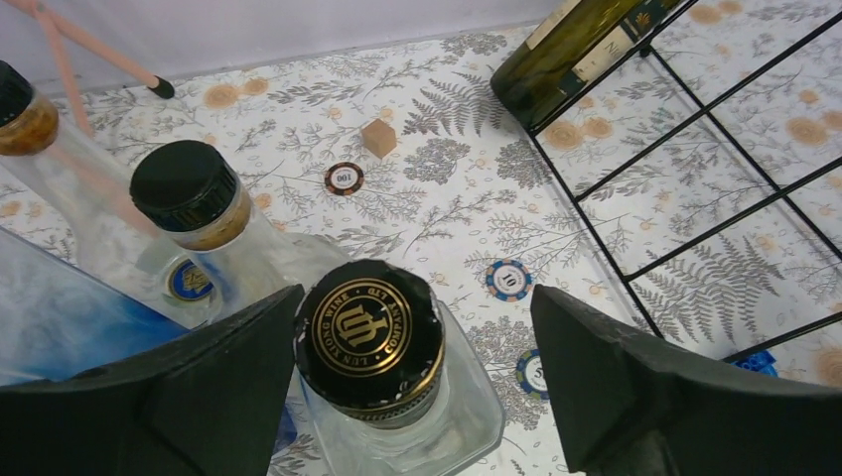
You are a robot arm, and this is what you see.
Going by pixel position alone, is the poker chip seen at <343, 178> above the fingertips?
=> yep
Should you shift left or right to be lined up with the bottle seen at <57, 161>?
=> left
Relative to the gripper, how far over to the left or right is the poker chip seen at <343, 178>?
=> 7.9 centimeters left
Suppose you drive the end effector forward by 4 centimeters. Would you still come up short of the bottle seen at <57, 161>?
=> yep
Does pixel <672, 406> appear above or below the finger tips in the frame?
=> below
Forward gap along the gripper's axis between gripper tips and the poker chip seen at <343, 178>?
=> 24.6 centimeters
